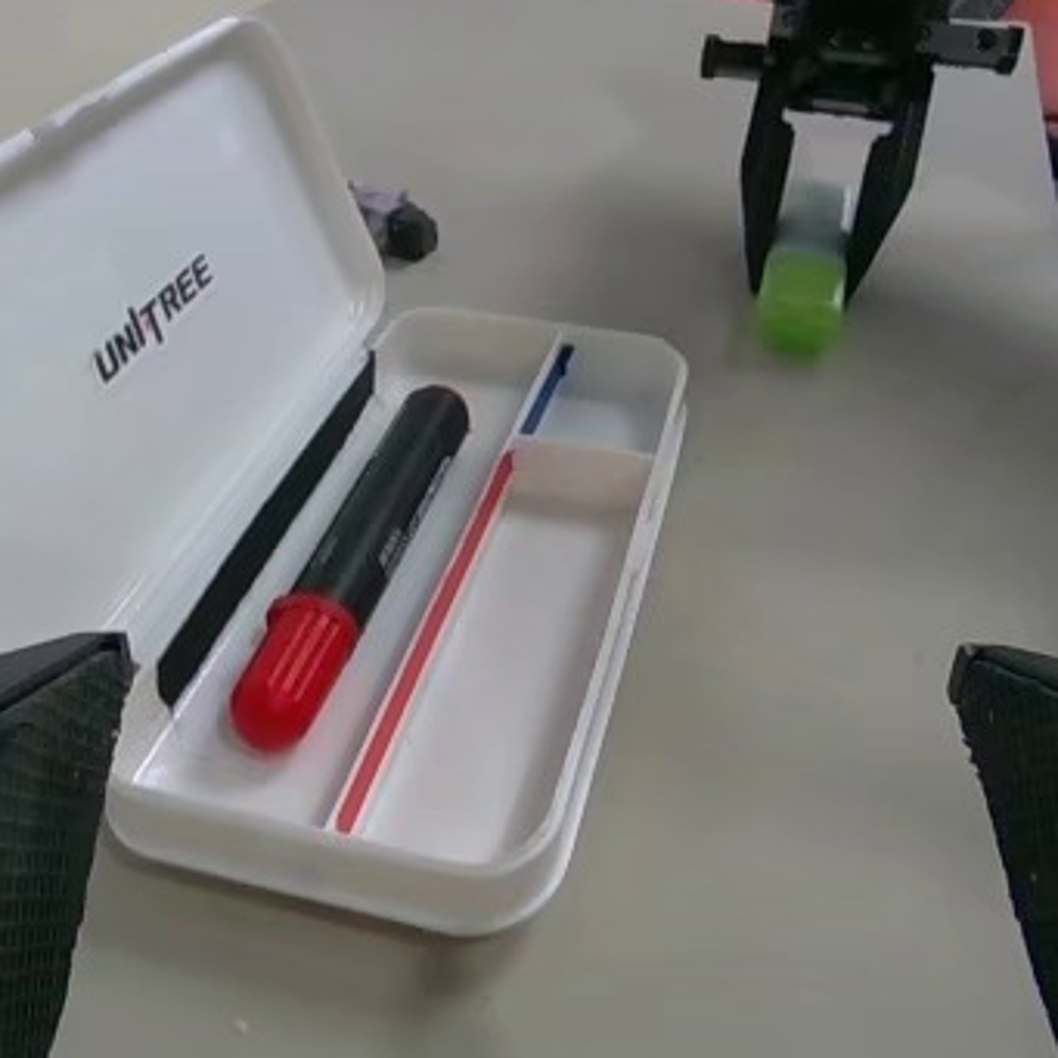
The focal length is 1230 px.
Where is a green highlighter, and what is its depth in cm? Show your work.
Position in the image: (798, 302)
Edge pixels: (766, 266), (844, 272)
Size in pixels = sqrt((844 - 766)^2 + (272 - 266)^2) = 78 px
Actual size ≈ 2.2 cm
Depth = focal length * actual size / size in pixels = 1230 * 2.2 / 78 = 34.7 cm
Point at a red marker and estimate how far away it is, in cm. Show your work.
Position in the image: (318, 622)
Edge pixels: (316, 549), (385, 586)
Size in pixels = sqrt((385 - 316)^2 + (586 - 549)^2) = 78 px
Actual size ≈ 1.6 cm
Depth = focal length * actual size / size in pixels = 1230 * 1.6 / 78 = 25.2 cm
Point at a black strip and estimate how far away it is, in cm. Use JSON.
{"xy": [283, 507], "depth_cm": 26.8}
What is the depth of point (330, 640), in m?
0.238
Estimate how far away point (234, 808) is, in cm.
20.1
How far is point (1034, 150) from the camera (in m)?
0.470
